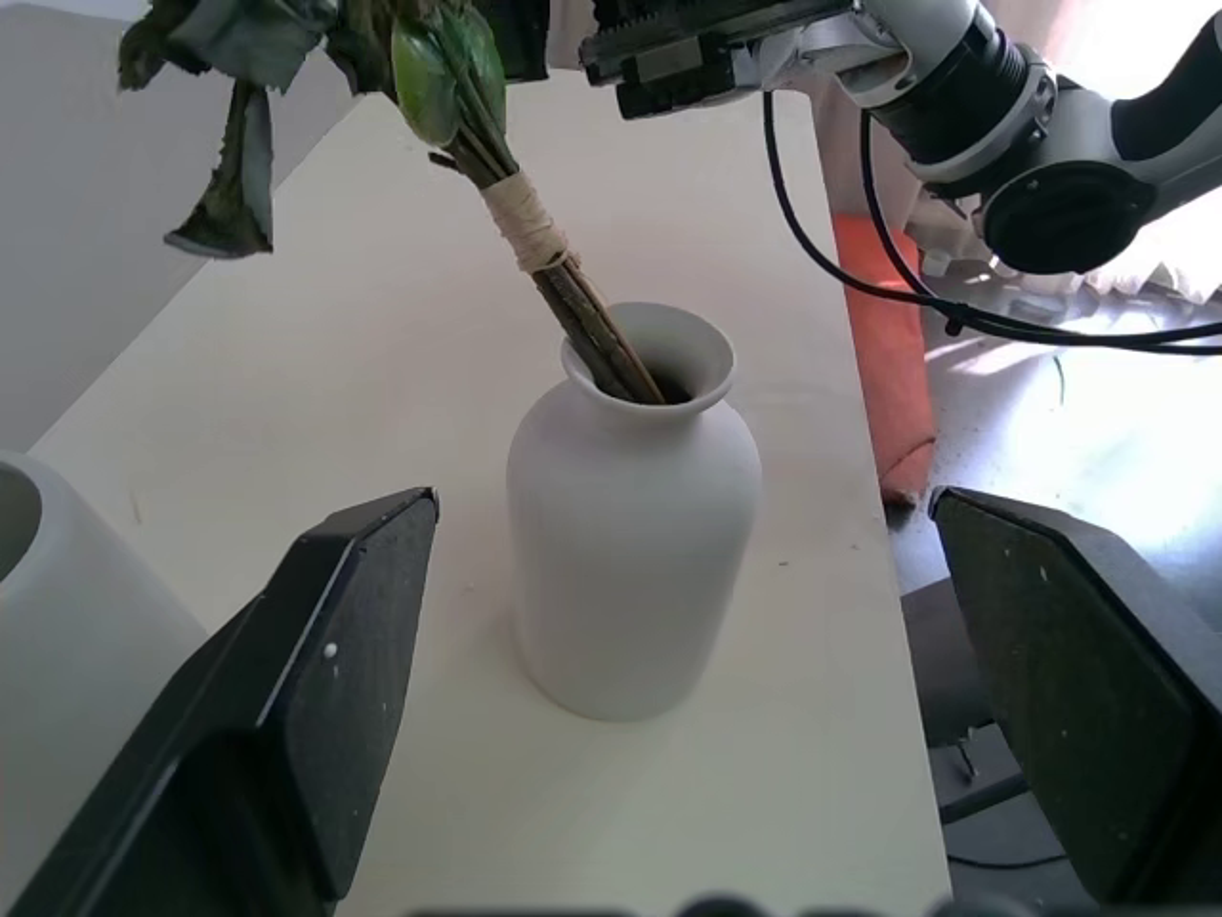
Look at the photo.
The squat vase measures 71 mm across.
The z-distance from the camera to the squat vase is 202 mm.
